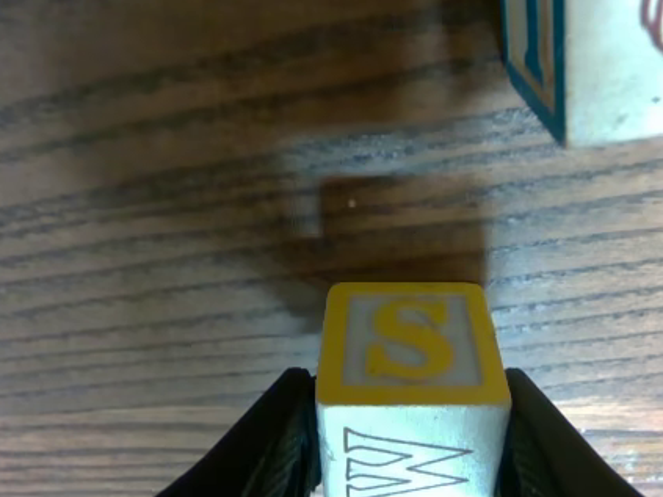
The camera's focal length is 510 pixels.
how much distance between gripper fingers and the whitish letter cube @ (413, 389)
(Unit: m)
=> 0.020
